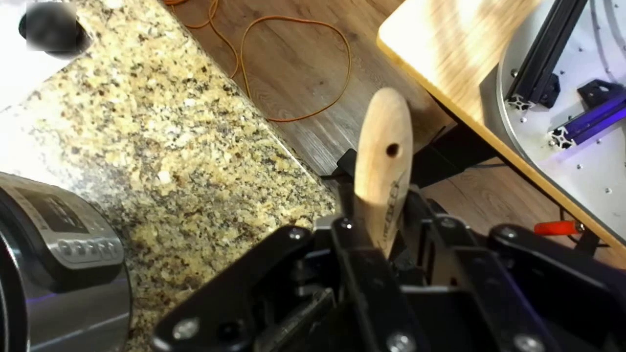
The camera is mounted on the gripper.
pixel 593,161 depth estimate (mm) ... 398
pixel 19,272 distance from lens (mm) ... 220
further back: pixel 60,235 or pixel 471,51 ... pixel 471,51
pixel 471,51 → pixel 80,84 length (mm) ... 461
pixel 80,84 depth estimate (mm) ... 421
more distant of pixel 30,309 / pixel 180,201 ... pixel 180,201
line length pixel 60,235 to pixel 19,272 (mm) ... 41
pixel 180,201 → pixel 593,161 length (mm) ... 463
